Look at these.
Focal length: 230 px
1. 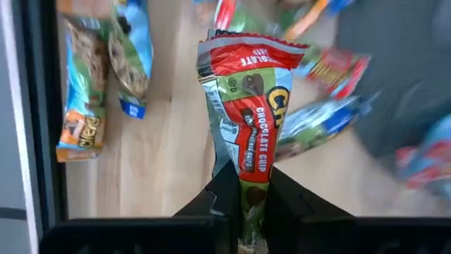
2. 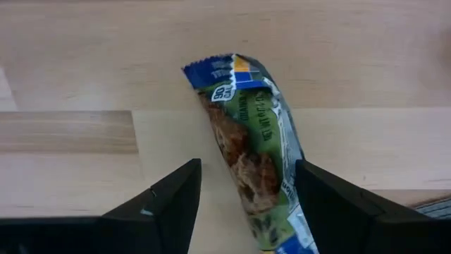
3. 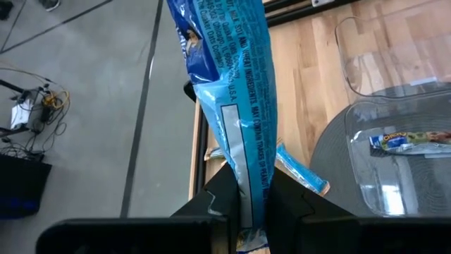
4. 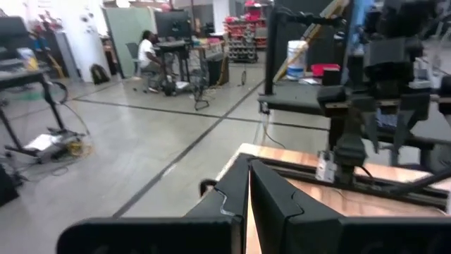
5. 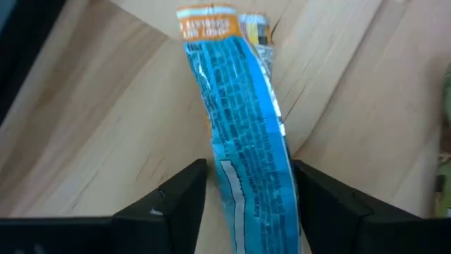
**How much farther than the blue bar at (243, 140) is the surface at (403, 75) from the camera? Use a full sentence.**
Behind the blue bar at (243, 140), at a greater camera distance, sits the surface at (403, 75), by 2.5 centimetres.

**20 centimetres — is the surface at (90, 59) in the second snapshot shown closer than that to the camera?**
yep

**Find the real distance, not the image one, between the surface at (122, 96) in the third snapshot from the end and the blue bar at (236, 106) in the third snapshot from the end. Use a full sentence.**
Measured in 3D, the distance from the surface at (122, 96) in the third snapshot from the end to the blue bar at (236, 106) in the third snapshot from the end is 228.7 centimetres.

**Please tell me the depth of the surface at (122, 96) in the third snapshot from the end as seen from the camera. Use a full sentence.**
The surface at (122, 96) in the third snapshot from the end appears at a camera distance of 212.2 centimetres.

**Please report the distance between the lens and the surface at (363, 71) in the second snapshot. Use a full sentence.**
The depth at the surface at (363, 71) in the second snapshot is 9.8 centimetres.

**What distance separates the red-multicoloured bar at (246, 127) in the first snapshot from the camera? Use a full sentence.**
Along the camera's viewing axis, the red-multicoloured bar at (246, 127) in the first snapshot is 7.9 centimetres out.

